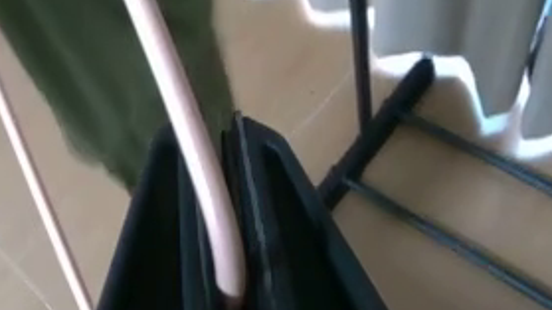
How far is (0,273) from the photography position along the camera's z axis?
1.21 m

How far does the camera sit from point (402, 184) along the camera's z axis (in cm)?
114.2

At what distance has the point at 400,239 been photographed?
110.3 centimetres

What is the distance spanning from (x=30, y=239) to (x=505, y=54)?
912 mm

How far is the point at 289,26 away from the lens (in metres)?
1.31

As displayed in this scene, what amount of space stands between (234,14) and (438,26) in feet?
1.47

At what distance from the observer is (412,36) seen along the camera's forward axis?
1.13 meters

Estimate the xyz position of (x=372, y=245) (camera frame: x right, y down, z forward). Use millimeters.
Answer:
(156, 152, 1107)

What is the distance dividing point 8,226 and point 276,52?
64.4 centimetres

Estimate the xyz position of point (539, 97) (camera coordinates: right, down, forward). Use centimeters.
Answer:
(40.9, -9.0, 109.9)

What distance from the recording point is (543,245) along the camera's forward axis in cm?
106.4

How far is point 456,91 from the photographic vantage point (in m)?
1.19

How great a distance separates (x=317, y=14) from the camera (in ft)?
4.29

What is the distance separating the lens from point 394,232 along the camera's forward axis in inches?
43.70

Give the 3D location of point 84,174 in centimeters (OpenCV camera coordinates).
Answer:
(-39.2, 4.1, 127.6)
